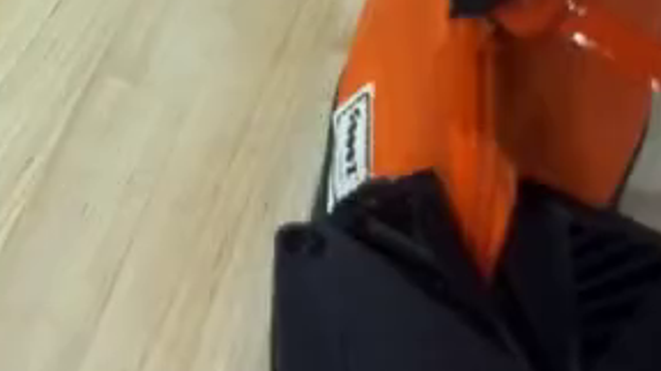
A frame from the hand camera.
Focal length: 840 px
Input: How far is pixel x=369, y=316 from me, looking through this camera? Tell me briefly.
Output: The camera sees pixel x=369, y=316 at a depth of 129 mm.
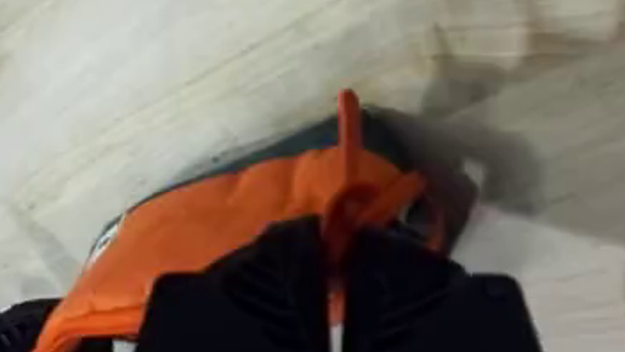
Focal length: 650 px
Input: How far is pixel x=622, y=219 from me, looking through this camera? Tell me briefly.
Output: The camera sees pixel x=622, y=219 at a depth of 229 mm.
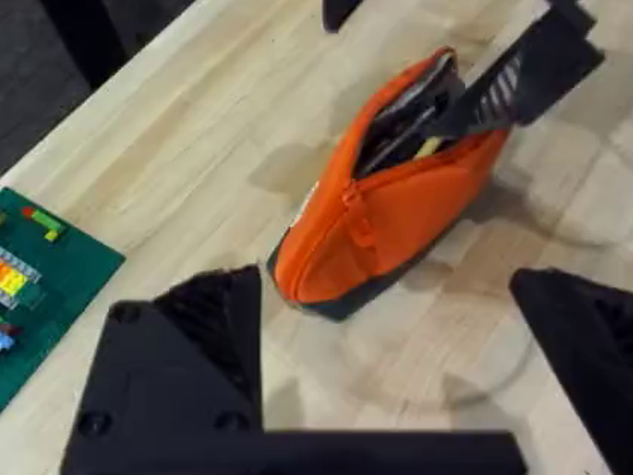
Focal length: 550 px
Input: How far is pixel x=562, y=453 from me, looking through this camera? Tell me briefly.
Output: The camera sees pixel x=562, y=453 at a depth of 371 mm.
